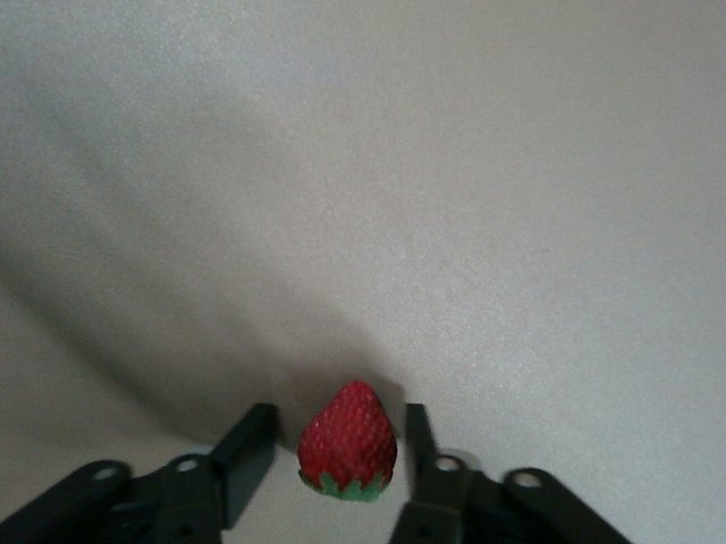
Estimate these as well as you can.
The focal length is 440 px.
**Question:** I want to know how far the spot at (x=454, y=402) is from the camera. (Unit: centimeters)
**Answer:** Approx. 16 cm.

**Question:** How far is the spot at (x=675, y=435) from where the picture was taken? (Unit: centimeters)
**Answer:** Approx. 18 cm.

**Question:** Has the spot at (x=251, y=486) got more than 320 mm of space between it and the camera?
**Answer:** No.

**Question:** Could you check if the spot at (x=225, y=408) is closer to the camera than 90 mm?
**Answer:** No.

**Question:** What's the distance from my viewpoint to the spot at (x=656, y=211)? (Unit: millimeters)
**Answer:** Approx. 166 mm.

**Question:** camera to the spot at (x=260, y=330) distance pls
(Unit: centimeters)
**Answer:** Approx. 15 cm.

